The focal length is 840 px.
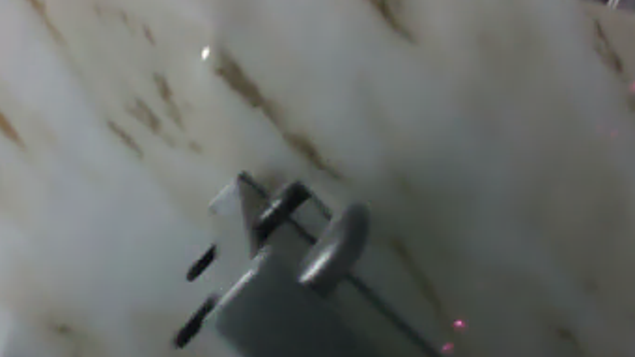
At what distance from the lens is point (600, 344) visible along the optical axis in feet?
1.779

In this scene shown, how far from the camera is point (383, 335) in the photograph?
52.6 centimetres

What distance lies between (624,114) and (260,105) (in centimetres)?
21.5

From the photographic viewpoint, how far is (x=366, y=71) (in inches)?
19.89

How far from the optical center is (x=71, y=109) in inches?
19.18

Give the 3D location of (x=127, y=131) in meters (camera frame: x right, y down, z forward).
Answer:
(-0.113, -0.028, 0.493)

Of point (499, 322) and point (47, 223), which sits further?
point (499, 322)

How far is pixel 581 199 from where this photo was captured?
53.0 cm

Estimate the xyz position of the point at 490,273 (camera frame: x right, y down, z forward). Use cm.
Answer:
(10.3, 5.8, 52.9)

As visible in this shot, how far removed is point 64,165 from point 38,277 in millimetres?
71

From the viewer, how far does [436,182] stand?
0.518 metres

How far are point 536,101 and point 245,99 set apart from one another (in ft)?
0.565

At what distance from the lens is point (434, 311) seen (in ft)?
1.732

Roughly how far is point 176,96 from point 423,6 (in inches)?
6.05

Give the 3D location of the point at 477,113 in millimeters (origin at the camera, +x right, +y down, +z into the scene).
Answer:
(94, -39, 516)

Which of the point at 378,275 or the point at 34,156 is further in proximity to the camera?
the point at 378,275

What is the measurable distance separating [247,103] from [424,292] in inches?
6.20

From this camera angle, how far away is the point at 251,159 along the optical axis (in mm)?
504

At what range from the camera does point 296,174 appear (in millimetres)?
508

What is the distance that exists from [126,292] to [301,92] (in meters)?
0.161

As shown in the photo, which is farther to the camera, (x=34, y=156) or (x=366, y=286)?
(x=366, y=286)
